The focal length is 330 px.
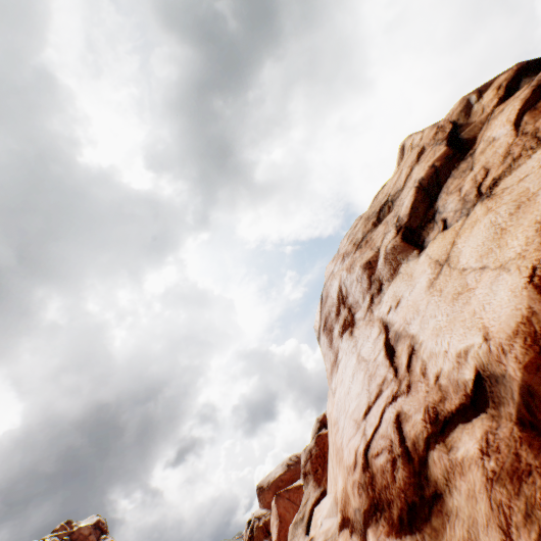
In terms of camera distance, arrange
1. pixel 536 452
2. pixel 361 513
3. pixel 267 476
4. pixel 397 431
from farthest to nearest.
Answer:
pixel 267 476, pixel 361 513, pixel 397 431, pixel 536 452

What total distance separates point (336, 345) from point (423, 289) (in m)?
5.12

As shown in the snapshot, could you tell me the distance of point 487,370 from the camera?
484 centimetres

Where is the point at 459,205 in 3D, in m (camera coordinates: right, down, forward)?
(4.42, -1.53, 7.85)

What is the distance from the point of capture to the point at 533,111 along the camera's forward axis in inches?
268

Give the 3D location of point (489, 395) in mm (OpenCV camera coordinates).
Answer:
(3099, 1771, 4861)

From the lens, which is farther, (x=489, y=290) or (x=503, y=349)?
(x=489, y=290)

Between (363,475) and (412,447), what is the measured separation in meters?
1.52

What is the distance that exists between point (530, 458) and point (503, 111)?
752cm

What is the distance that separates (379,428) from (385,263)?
5025mm

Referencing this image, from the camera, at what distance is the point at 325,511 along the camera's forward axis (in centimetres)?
931

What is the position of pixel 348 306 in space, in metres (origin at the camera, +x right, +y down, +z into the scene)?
(2.81, 1.30, 12.09)

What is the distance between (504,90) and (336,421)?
10137 millimetres

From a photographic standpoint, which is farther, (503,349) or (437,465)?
(437,465)

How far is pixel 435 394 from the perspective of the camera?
232 inches

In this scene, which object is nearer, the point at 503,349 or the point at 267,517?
the point at 503,349

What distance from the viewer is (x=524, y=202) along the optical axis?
542 cm

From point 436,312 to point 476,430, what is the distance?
2.30 meters

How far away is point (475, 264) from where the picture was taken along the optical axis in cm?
604

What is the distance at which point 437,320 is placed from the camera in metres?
6.53

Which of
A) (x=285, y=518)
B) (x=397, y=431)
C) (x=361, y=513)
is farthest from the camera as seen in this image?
(x=285, y=518)

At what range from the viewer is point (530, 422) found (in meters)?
4.37

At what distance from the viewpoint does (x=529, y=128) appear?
668 centimetres
